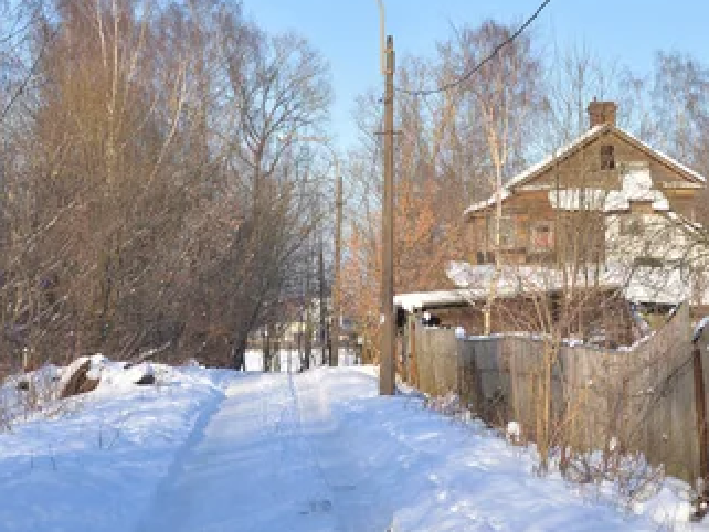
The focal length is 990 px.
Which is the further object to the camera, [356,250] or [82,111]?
[356,250]

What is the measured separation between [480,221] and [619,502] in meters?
24.0

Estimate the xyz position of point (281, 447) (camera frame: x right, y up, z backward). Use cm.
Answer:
(-94, -236, -1308)

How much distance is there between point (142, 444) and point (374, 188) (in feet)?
119

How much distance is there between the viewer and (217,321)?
130 feet

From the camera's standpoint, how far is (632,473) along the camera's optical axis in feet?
29.9

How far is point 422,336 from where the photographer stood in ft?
75.5

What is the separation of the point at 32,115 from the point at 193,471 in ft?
55.4

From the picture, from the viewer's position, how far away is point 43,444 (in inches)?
455

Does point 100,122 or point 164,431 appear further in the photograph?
point 100,122

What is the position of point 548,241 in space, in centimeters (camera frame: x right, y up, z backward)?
(277, 35, -1398)

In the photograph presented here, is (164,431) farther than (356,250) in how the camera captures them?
No

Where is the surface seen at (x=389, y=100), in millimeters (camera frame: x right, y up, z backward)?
(765, 3552, -21203)

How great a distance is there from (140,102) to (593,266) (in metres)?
21.8

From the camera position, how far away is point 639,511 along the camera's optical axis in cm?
833

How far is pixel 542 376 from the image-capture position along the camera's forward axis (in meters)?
11.5

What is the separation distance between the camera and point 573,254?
1203 cm

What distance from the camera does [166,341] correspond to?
34.2 metres

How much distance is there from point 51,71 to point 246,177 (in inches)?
913

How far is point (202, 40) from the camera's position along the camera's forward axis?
38580 millimetres

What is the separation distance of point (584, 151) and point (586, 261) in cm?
182

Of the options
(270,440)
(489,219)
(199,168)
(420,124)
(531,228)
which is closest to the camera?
(270,440)

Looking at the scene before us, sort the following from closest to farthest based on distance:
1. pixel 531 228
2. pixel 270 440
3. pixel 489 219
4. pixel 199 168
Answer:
pixel 270 440, pixel 531 228, pixel 489 219, pixel 199 168
